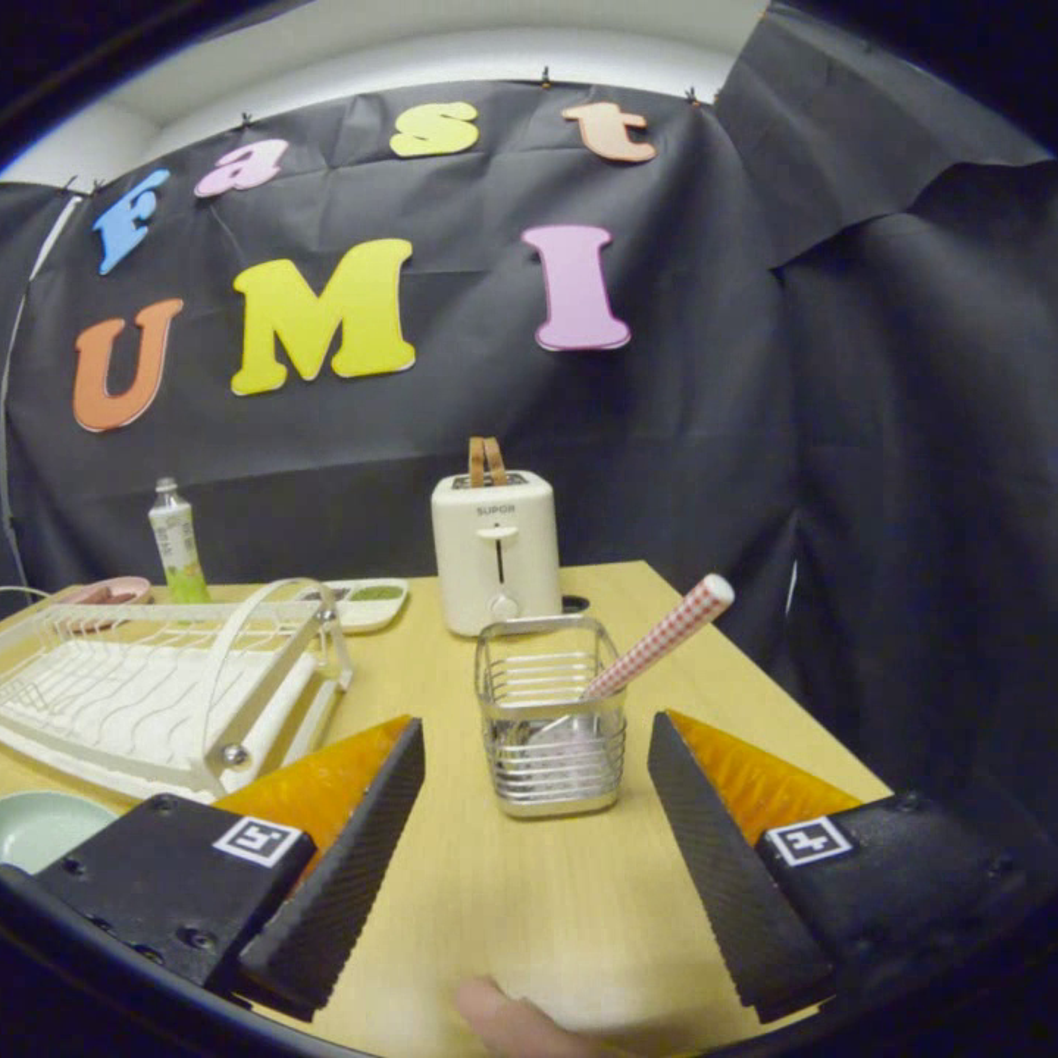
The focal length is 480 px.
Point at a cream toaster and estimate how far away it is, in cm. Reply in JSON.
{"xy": [494, 519], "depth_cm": 43.2}
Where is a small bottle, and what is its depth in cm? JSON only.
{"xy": [168, 516], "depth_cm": 46.6}
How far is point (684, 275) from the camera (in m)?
0.74
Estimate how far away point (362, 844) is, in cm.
7.6
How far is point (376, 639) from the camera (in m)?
0.47
